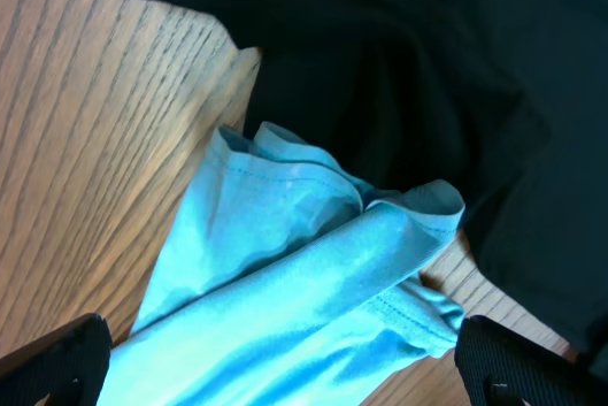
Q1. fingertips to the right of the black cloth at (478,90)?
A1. No

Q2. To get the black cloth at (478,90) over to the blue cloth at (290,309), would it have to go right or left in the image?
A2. Left

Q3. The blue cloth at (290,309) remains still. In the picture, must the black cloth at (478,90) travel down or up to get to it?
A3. Down

